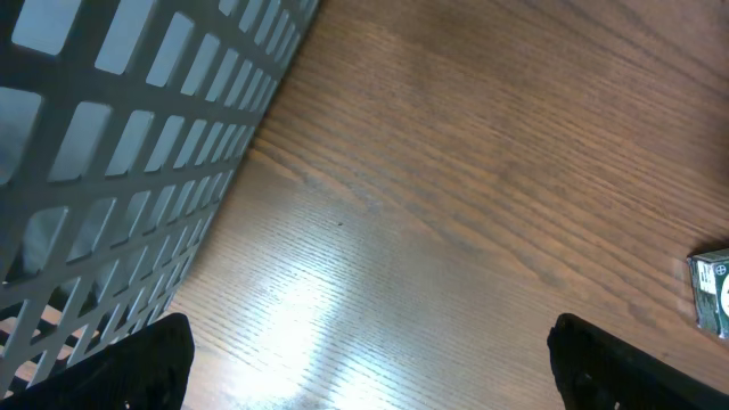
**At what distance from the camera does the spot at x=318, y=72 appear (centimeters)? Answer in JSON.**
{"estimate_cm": 31.3}

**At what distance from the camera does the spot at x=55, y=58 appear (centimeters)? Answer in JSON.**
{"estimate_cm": 9.0}

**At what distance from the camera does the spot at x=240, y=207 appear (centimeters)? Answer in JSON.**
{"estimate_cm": 33.0}

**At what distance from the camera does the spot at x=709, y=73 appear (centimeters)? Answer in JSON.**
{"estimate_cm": 29.1}

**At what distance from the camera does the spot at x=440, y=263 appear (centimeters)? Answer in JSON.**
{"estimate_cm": 32.3}

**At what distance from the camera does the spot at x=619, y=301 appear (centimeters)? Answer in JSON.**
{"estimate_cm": 31.5}

